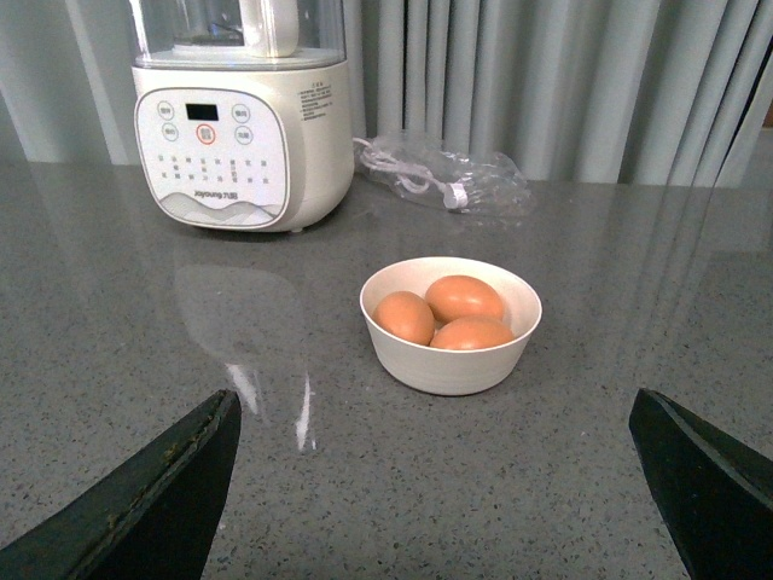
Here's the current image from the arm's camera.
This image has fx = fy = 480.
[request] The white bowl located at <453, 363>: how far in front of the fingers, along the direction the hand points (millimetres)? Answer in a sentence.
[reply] The forward distance from the fingertips along the tool axis to the white bowl located at <453, 363> is 143 mm.
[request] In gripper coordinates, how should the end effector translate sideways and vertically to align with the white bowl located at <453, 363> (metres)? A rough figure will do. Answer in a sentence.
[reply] The in-plane displacement from the gripper axis to the white bowl located at <453, 363> amounts to 0.03 m to the right and 0.10 m down.
